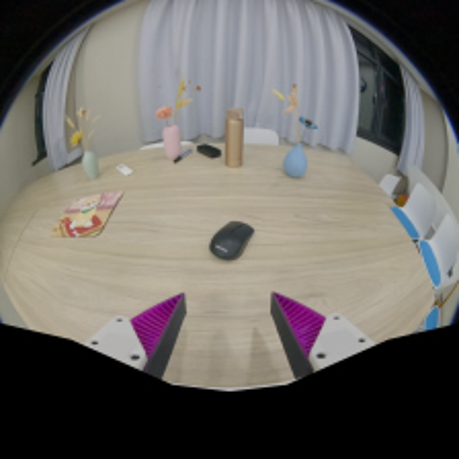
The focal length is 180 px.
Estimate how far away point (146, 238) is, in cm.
36.4
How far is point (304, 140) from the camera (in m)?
1.210
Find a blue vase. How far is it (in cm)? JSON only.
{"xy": [296, 160], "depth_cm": 53.9}
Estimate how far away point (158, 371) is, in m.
0.069
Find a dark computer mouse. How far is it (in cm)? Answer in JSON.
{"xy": [228, 242], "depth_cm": 32.9}
